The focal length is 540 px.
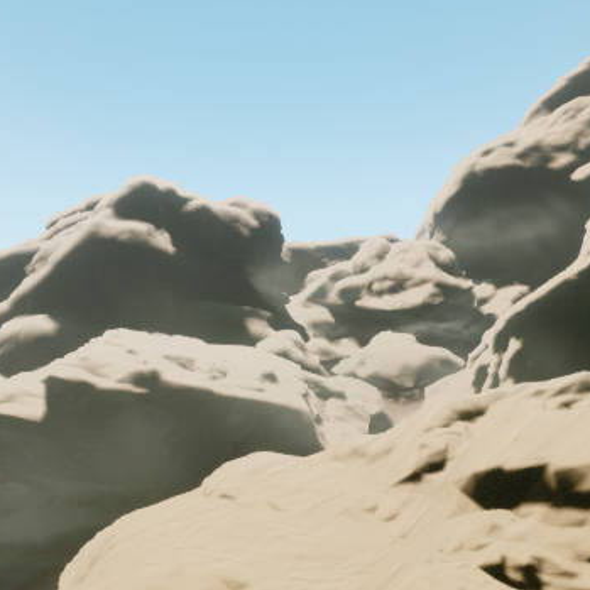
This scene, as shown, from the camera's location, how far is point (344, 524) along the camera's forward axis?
17.1 meters

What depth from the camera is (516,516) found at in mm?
15449

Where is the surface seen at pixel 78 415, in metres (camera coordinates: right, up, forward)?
(-17.99, -10.06, 42.65)

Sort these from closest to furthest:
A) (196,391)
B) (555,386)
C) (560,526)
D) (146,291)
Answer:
(560,526)
(555,386)
(196,391)
(146,291)

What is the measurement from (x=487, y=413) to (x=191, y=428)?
30.2m

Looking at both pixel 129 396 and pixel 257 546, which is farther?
pixel 129 396

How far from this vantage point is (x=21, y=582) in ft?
133

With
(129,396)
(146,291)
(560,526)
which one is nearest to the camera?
(560,526)

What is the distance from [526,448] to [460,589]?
5.27m

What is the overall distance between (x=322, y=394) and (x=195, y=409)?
21.9 m

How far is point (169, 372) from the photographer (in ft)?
156

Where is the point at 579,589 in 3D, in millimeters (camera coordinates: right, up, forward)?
(6773, -7130, 12928)

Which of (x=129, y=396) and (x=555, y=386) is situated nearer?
(x=555, y=386)

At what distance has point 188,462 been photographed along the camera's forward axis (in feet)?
147

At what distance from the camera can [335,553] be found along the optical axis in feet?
51.6

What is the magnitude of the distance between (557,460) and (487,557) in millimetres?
3431

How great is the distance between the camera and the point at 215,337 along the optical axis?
77.8 meters

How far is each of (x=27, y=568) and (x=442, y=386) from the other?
50112mm

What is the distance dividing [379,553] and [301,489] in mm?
4663

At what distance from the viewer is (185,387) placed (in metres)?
46.2

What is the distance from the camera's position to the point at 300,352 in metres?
72.6

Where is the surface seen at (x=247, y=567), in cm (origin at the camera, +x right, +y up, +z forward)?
(-136, -772, 1450)

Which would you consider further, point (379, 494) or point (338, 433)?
point (338, 433)
